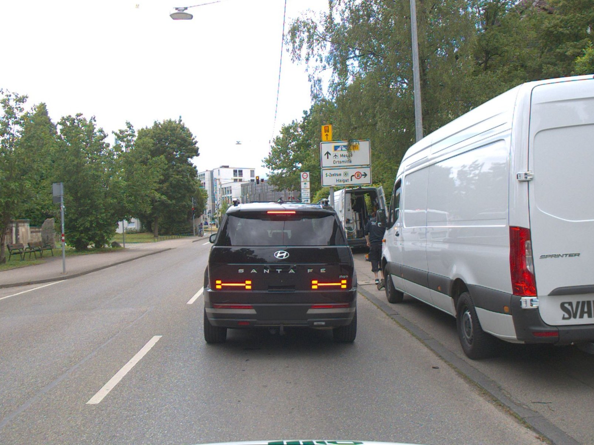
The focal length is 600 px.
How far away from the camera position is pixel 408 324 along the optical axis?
8863mm

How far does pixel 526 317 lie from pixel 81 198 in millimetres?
31310

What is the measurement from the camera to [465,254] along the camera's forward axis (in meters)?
6.54

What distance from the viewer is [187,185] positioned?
2363 inches

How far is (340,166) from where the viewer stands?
24118 mm

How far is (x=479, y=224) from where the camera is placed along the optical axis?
611 cm

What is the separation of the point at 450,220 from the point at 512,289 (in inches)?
68.6

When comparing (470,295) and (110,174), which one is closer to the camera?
(470,295)

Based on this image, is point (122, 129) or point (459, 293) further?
point (122, 129)

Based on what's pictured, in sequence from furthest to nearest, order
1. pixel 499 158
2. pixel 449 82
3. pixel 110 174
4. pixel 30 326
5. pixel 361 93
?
1. pixel 110 174
2. pixel 361 93
3. pixel 449 82
4. pixel 30 326
5. pixel 499 158

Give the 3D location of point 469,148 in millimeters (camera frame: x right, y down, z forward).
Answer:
(1878, -767, 6563)

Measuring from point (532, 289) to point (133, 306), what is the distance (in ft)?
24.9

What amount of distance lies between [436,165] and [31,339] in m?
5.88

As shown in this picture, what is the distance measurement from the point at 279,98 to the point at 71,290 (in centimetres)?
1214

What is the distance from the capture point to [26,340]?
26.7 feet

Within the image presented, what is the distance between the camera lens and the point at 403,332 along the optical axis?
26.9 ft

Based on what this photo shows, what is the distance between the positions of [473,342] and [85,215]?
30.4 metres

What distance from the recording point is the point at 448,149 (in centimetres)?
733

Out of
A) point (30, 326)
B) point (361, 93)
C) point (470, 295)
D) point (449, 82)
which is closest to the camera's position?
point (470, 295)

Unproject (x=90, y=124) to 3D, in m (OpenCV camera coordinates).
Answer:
(-12.48, -5.68, 35.93)

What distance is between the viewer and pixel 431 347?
7.37m

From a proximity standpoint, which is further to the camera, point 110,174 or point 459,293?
point 110,174

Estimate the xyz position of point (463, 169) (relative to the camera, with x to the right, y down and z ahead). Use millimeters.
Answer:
(1854, -561, 6708)
